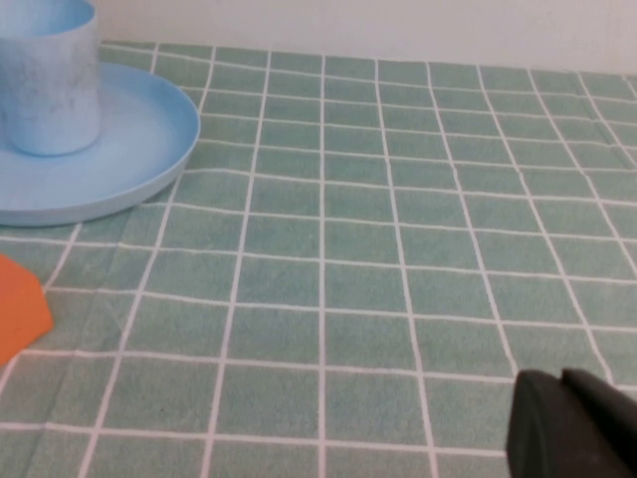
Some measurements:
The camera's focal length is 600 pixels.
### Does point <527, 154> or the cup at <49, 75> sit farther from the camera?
That would be point <527, 154>.

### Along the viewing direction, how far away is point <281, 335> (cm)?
I'd say 32.9 centimetres.

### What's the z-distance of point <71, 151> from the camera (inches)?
16.5 inches, roughly.

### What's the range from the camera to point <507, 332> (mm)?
347 millimetres or so.

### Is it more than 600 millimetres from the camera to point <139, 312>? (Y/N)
N.

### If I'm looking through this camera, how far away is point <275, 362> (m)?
0.316 metres, roughly.

